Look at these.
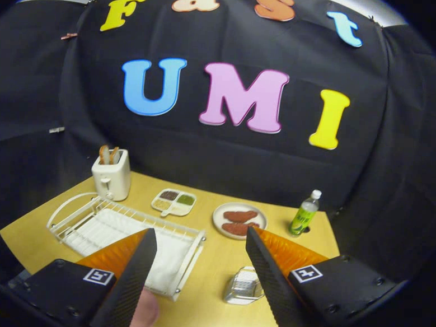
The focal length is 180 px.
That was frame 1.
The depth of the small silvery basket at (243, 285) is 13.7 inches.
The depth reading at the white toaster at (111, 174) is 22.4 inches.
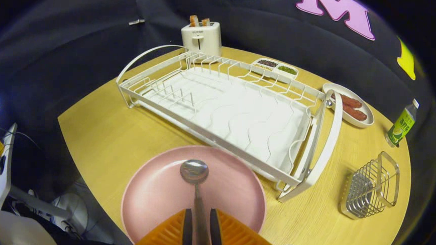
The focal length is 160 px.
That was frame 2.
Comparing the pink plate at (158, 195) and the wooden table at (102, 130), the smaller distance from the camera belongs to the pink plate.
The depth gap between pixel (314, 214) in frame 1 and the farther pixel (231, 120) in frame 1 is 9.2 inches.
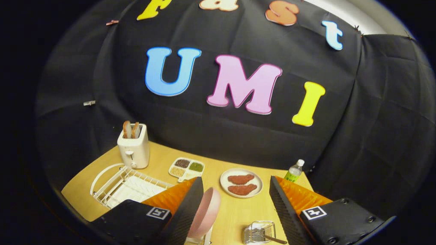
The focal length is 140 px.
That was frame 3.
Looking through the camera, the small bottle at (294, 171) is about 19.2 inches away.
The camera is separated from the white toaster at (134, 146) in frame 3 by 19.7 inches.
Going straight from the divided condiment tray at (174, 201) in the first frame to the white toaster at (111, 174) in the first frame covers 10.4 inches.
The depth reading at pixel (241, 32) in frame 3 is 23.2 inches.
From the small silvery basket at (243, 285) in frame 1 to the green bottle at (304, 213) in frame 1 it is 12.3 inches.
